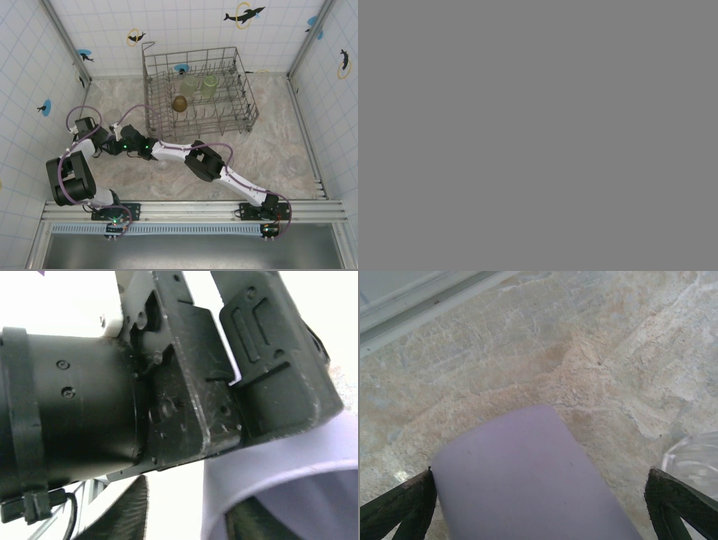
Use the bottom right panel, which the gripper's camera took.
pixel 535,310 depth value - 0.16 m
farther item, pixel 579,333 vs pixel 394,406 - pixel 579,333
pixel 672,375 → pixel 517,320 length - 0.13 m
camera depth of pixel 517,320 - 0.15 m
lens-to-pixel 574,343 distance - 0.16 m
